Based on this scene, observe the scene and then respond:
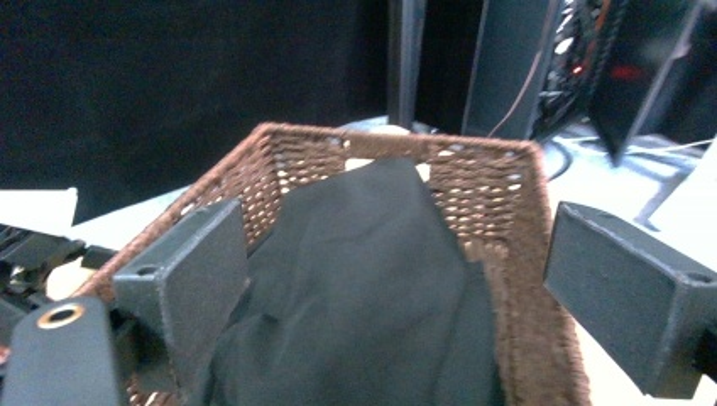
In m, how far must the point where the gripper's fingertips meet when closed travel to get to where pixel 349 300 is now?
0.145

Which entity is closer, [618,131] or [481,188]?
[481,188]

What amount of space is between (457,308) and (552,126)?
1.740 metres

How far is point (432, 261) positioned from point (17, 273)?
301mm

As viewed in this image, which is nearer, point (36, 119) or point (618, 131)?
point (36, 119)

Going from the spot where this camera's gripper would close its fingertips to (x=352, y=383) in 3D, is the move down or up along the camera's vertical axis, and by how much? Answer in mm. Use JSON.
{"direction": "down", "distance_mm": 101}

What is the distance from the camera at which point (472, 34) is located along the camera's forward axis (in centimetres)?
120.8

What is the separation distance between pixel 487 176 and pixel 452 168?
0.108 ft

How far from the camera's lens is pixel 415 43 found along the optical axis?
1379 millimetres

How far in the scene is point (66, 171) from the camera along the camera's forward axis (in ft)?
3.406

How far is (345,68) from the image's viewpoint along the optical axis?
1.404m

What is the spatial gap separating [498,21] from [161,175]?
1.232 metres

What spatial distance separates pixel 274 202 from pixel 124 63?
0.886m

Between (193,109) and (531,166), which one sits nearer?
(531,166)

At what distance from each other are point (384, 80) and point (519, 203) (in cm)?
131.5

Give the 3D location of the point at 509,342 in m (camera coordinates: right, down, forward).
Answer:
(0.119, 0.110, 0.286)

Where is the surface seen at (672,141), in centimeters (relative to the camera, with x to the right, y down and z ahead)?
(142.2, -27.8, 165.0)

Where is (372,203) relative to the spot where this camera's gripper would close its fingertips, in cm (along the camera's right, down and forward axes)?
(0.3, -0.6, 17.7)

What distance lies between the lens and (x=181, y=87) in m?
1.103

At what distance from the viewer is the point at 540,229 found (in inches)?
10.16

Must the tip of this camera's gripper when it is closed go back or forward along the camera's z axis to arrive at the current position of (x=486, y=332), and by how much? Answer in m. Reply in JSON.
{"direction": "forward", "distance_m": 0.135}

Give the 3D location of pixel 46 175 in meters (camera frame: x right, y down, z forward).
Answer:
(-0.867, -0.077, 1.016)

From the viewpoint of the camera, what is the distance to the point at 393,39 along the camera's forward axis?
4.544 ft

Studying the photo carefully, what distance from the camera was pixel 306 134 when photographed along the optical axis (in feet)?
1.183

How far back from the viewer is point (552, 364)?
0.645 feet

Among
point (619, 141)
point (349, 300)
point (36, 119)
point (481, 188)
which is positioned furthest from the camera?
point (619, 141)

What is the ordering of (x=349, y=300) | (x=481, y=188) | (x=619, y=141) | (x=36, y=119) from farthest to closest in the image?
(x=619, y=141), (x=36, y=119), (x=481, y=188), (x=349, y=300)
